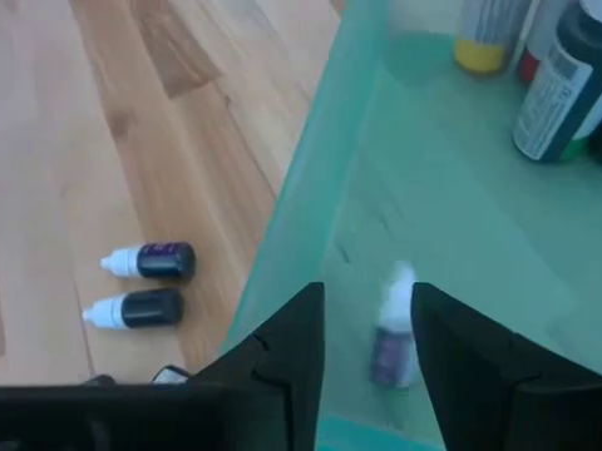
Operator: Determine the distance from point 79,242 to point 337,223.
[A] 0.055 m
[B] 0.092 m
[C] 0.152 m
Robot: [C]
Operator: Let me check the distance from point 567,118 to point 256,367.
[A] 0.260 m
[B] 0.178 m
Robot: [B]
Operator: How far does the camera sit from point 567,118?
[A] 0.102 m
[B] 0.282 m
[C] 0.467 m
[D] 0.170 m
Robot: [D]
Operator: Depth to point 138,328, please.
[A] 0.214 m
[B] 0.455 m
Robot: [A]
